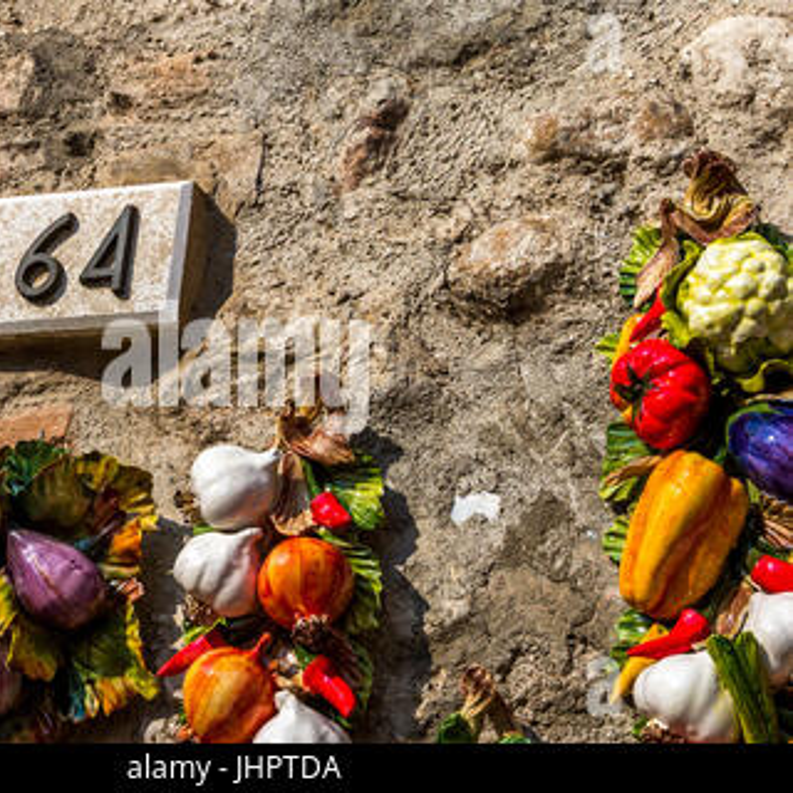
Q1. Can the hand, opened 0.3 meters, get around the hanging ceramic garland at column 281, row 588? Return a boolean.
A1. True

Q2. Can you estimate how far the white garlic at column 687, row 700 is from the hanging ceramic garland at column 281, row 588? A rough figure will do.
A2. Approximately 0.3 meters

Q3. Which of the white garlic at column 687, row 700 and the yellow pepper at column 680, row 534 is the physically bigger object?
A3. The yellow pepper

